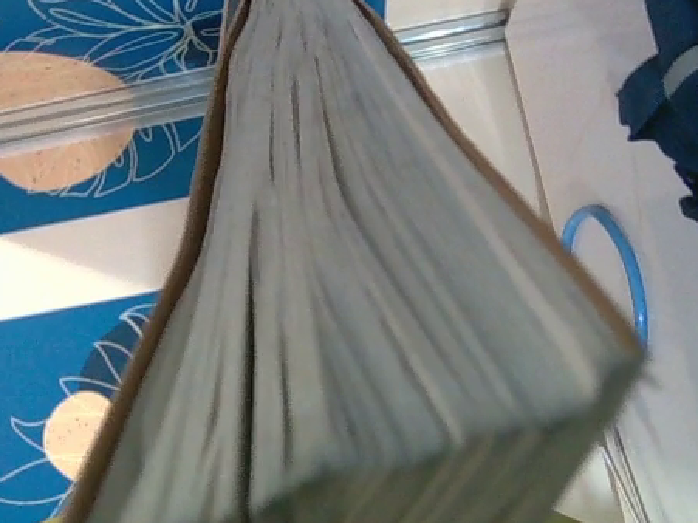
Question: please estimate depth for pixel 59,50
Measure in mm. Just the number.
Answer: 619

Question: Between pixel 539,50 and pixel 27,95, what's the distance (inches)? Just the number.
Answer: 22.6

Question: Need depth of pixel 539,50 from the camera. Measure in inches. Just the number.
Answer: 23.9

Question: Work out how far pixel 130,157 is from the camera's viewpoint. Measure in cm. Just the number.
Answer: 73.7

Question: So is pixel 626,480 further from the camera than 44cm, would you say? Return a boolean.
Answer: true

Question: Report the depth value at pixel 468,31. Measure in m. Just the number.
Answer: 0.727

